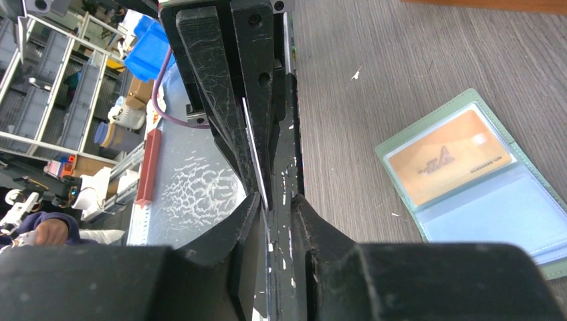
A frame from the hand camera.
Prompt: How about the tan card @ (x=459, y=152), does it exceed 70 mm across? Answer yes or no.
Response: no

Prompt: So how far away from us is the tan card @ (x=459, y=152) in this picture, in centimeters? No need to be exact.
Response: The tan card @ (x=459, y=152) sits about 25 cm away.

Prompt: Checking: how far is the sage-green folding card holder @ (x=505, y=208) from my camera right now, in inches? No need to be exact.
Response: Roughly 9 in from the viewpoint.

